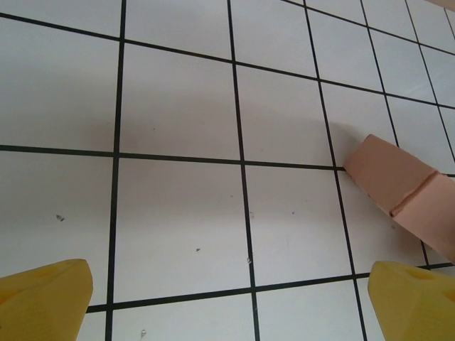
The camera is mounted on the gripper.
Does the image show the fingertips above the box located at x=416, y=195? no
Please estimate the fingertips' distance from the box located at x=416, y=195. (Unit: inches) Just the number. 6.8
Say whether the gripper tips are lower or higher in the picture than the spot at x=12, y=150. lower
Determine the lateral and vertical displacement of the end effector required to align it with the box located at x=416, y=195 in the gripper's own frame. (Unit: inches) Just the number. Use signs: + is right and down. (5.3, 1.2)
